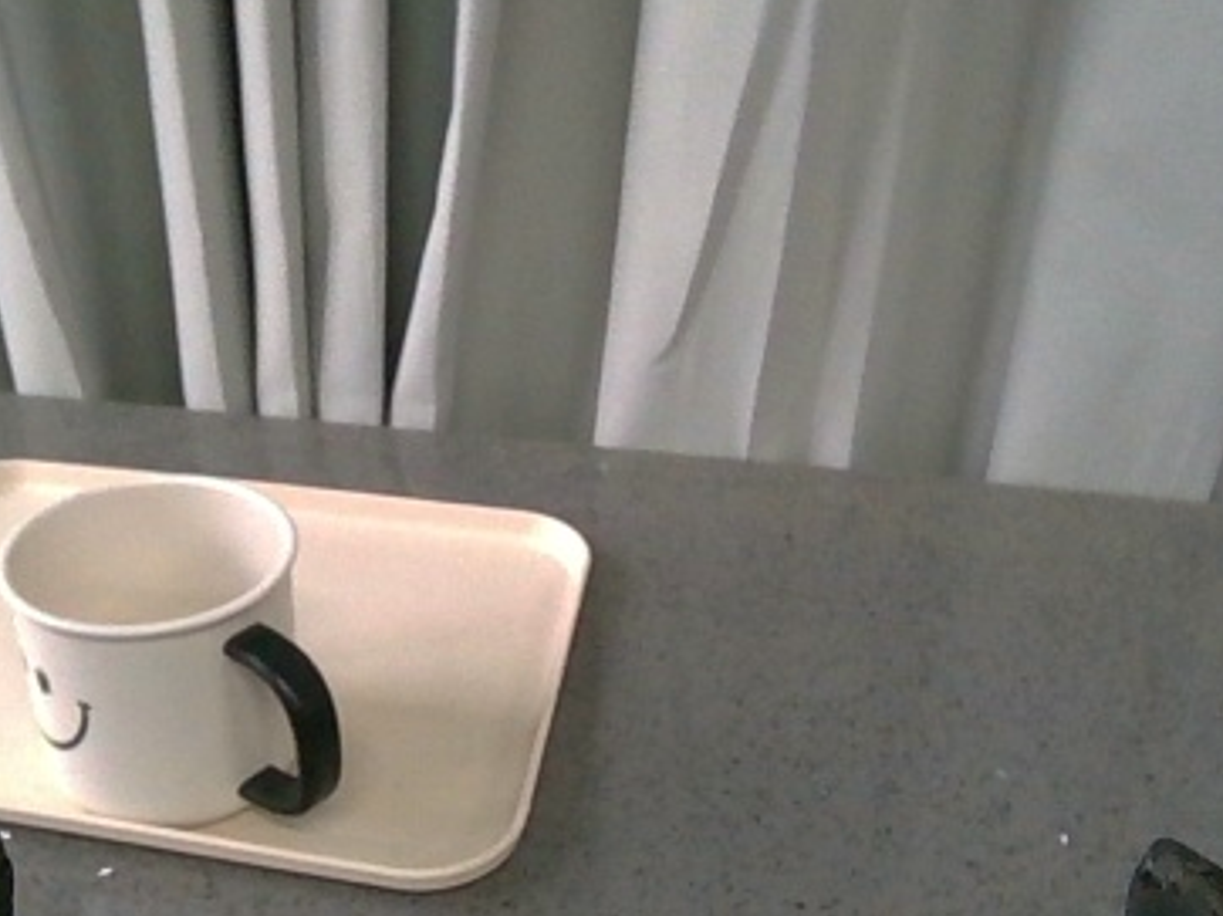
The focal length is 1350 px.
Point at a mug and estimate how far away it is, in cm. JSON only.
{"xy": [170, 684], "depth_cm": 40.2}
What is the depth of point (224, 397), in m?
0.707
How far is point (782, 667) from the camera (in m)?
0.517
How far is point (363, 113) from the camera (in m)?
0.603
